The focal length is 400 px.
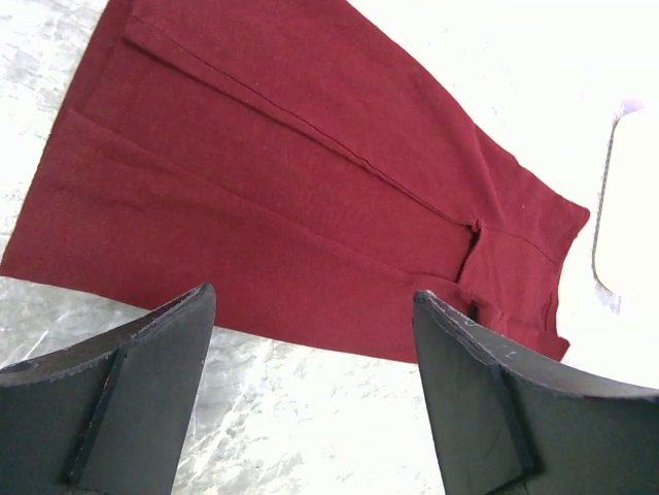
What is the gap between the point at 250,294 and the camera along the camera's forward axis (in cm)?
28.1

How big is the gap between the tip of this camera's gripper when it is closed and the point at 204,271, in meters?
0.133

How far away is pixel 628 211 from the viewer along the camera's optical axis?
66.8 cm

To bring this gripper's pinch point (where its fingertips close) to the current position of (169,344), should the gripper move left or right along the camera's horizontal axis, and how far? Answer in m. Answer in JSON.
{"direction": "left", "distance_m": 0.037}

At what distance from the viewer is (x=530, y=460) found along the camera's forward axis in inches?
2.55

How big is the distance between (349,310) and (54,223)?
216 mm

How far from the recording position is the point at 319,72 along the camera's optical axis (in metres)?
0.305

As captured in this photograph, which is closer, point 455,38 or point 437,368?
point 437,368

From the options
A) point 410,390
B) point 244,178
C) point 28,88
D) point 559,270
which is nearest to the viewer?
point 28,88

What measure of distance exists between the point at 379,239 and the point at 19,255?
0.253 m

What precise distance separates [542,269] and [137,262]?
0.504m

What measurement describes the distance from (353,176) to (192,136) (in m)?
0.134

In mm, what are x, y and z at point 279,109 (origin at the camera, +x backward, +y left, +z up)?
(-286, 34, 99)

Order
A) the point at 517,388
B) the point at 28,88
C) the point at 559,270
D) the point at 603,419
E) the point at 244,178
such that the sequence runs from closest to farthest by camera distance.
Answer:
the point at 603,419
the point at 517,388
the point at 28,88
the point at 244,178
the point at 559,270

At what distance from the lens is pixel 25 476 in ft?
0.205

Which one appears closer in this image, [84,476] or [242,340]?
[84,476]

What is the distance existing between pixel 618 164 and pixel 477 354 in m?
0.776

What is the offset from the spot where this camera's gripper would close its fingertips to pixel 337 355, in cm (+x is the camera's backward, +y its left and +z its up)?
(-18.7, -1.4, -7.0)

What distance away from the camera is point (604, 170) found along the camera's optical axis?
683 millimetres

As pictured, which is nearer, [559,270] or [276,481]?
[276,481]

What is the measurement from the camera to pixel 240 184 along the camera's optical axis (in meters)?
0.272

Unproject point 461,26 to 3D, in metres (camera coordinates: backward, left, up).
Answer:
(-0.417, -0.140, 0.233)

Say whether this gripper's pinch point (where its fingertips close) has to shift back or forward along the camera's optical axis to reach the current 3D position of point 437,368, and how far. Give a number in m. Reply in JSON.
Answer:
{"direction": "back", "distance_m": 0.032}

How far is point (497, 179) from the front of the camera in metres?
0.457

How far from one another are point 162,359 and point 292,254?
0.198 metres

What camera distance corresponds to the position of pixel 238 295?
0.276 meters

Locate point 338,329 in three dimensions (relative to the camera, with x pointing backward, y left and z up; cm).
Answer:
(-33.2, -0.8, -6.5)
